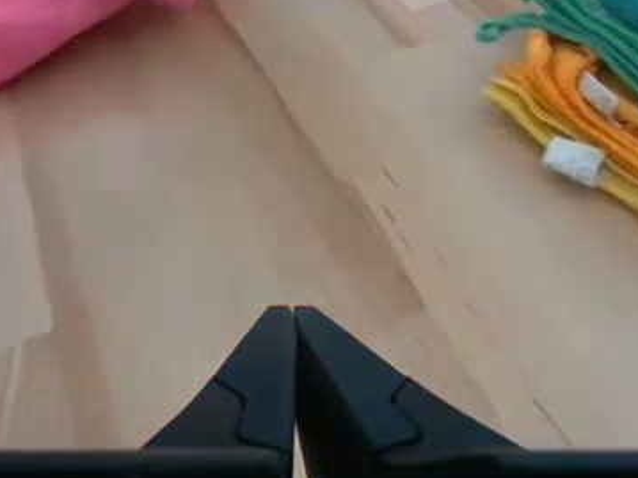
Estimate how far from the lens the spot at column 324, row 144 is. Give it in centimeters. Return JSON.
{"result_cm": 27.9}
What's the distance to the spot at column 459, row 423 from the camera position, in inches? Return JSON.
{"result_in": 2.6}
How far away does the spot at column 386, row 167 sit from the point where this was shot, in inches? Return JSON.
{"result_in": 10.6}
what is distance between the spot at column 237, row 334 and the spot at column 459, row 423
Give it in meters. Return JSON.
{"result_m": 0.165}
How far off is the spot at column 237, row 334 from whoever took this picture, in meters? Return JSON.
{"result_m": 0.224}
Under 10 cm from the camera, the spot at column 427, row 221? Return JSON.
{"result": false}
